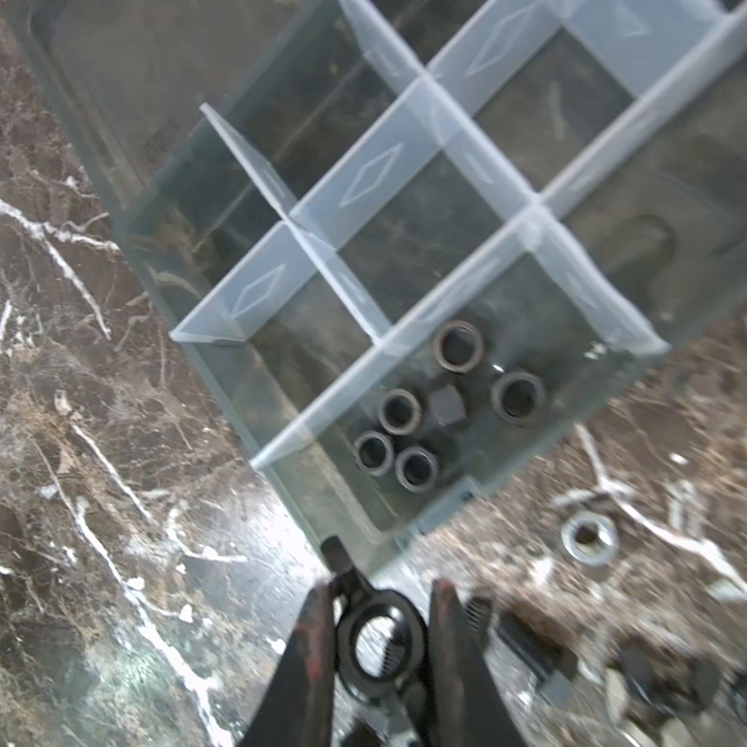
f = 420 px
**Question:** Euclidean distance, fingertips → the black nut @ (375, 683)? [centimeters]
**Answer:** 2.1 cm

